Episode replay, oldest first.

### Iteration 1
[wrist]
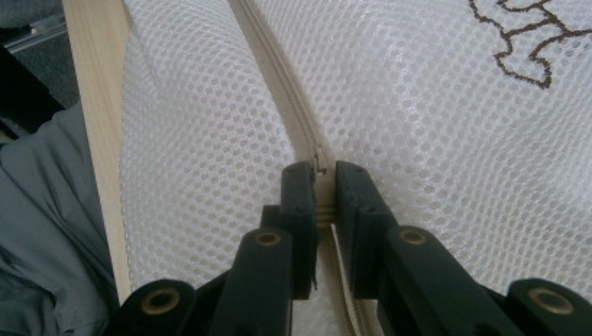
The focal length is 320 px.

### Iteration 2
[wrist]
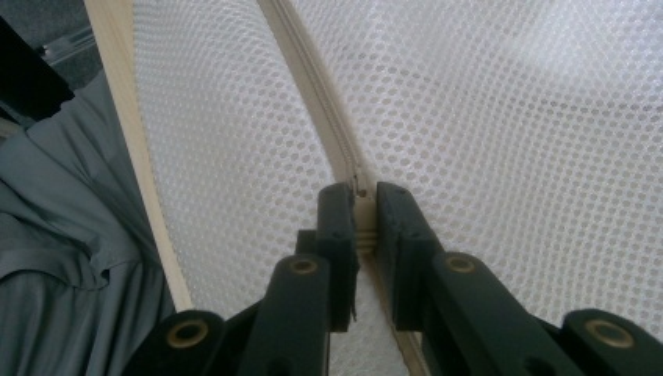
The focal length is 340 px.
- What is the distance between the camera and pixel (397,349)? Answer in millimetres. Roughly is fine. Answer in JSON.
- {"value_mm": 97}
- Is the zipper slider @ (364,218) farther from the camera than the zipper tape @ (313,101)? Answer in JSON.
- {"value": false}
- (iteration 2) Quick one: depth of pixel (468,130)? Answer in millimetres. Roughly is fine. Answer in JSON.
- {"value_mm": 145}
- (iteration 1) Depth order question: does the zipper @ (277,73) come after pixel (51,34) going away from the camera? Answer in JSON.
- {"value": false}
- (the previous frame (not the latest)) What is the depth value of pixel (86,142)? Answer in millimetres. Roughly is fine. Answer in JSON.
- {"value_mm": 237}
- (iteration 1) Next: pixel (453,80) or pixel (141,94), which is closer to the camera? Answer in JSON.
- {"value": "pixel (453,80)"}
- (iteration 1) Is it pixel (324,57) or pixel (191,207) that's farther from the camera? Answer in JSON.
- {"value": "pixel (324,57)"}
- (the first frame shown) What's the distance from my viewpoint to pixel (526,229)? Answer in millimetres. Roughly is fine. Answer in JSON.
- {"value_mm": 115}
